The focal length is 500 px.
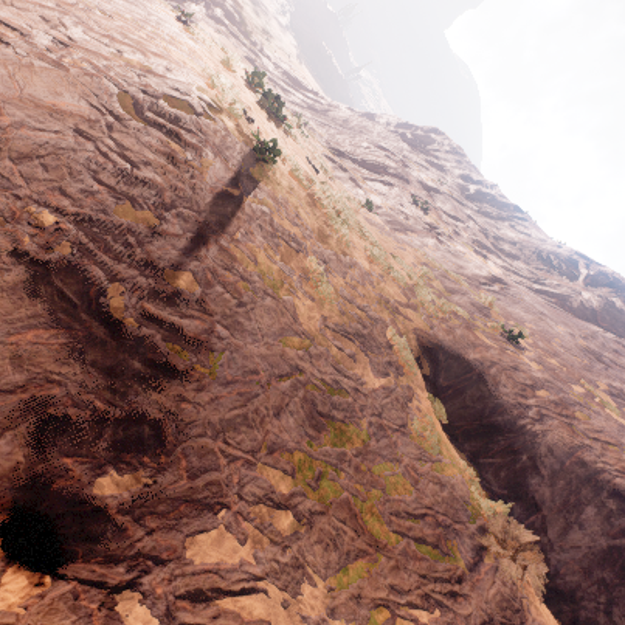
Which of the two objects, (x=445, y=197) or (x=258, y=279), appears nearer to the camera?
(x=258, y=279)

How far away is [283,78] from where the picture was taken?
4921cm

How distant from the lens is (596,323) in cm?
3106

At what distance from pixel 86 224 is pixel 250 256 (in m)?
2.51

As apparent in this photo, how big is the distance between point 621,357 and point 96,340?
2469 centimetres

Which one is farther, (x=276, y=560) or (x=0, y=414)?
(x=276, y=560)

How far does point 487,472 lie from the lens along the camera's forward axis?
1041 cm

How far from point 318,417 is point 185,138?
4603 millimetres

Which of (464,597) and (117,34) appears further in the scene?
(117,34)

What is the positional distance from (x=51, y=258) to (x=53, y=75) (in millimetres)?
2797

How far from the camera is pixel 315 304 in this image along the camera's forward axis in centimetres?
854

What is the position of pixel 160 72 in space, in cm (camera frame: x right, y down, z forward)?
(-249, -395, 780)

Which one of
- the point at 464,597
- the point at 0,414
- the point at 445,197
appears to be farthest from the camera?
the point at 445,197

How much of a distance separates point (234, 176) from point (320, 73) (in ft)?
251

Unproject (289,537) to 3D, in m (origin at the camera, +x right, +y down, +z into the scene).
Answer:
(-0.27, 2.49, 5.75)

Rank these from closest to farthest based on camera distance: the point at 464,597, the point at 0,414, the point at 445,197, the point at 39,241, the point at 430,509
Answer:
the point at 0,414 < the point at 39,241 < the point at 464,597 < the point at 430,509 < the point at 445,197

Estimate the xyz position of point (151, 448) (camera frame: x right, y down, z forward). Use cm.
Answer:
(-168, 140, 523)

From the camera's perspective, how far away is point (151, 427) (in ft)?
17.5

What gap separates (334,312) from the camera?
29.1ft

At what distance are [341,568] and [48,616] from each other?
3.17 metres

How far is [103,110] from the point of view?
652 cm

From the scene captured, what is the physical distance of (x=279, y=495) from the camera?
5.95m

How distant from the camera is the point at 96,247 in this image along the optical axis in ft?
18.5
